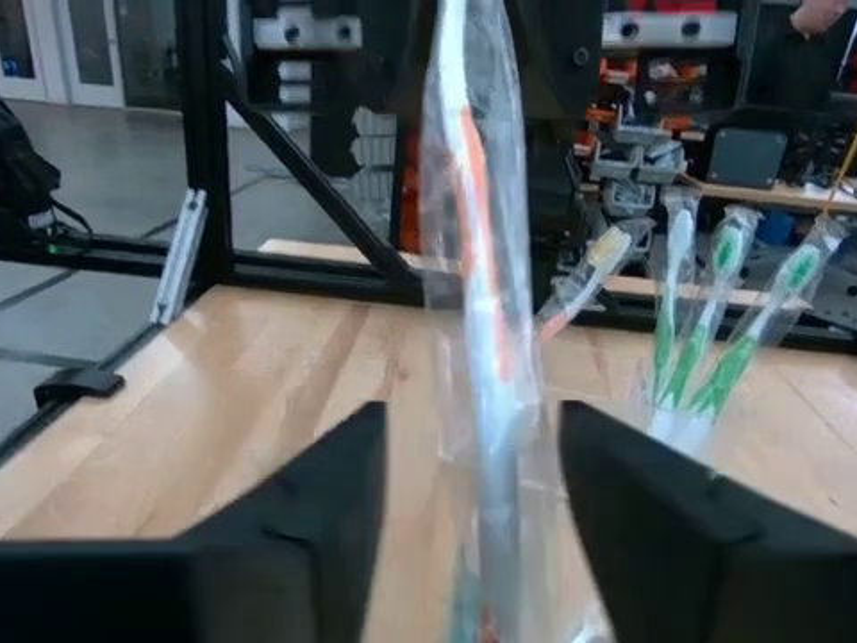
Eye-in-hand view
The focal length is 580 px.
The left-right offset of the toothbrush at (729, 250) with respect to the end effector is 18.1cm to the right.
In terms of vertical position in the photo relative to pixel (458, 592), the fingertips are further up.
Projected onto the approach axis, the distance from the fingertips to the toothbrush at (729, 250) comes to 25.4cm.
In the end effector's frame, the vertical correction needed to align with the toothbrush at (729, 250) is 2.6cm down.
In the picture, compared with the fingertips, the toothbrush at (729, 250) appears higher.
